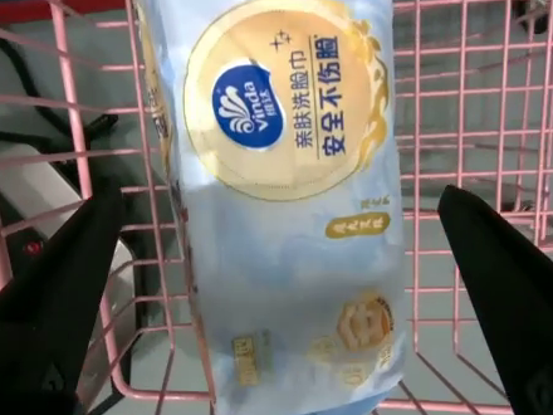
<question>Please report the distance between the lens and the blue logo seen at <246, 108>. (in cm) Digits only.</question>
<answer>13</answer>
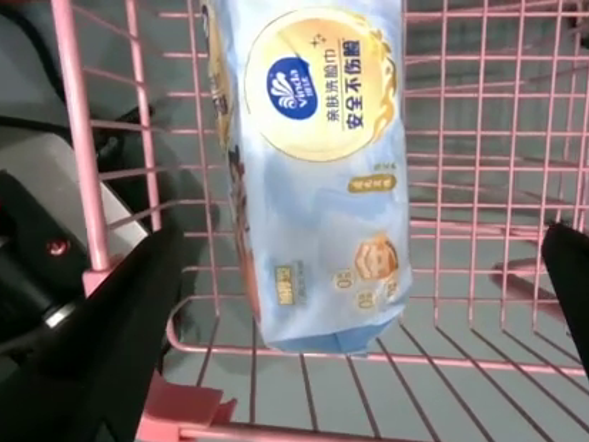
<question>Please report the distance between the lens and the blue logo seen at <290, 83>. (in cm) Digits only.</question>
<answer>19</answer>
